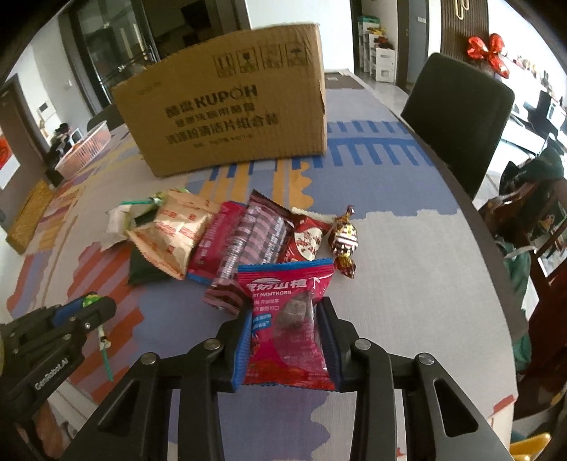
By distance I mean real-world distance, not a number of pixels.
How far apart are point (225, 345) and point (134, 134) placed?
26.4cm

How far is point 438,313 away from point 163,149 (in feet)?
1.060

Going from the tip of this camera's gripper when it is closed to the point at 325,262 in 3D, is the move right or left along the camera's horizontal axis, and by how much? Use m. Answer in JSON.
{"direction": "right", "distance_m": 0.019}

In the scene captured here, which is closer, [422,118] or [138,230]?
[138,230]

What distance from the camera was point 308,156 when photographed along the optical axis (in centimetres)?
23.7

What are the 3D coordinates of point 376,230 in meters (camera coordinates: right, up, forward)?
(0.075, 0.011, 0.172)

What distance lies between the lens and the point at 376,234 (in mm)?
170

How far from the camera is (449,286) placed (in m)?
0.134

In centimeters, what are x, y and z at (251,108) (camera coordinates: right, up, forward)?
(-3.4, 13.2, 18.1)

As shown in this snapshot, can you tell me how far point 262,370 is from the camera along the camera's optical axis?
86mm

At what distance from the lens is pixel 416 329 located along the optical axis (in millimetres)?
123

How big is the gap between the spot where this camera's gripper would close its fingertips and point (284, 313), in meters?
0.026

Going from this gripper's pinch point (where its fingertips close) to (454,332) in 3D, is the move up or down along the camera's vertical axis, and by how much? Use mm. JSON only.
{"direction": "down", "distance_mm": 28}

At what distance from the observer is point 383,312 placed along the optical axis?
13.5cm

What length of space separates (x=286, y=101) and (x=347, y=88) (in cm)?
32.2

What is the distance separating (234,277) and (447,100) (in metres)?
0.733

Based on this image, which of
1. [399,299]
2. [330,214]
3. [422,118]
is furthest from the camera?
[422,118]

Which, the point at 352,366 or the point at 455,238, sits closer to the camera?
the point at 352,366

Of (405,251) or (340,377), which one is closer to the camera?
(340,377)

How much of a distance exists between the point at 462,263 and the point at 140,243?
272 mm

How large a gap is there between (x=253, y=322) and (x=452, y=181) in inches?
9.86

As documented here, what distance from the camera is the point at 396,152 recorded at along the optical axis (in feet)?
0.747

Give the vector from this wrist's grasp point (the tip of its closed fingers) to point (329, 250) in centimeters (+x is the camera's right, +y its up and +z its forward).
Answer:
(3.1, 3.2, 3.7)

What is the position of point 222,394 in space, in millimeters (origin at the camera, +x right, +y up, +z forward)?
(-42, -99, 115)

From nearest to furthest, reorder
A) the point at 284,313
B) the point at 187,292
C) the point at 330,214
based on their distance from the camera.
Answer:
1. the point at 284,313
2. the point at 187,292
3. the point at 330,214

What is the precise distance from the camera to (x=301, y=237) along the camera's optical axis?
15.3cm

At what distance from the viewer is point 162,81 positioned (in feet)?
0.473
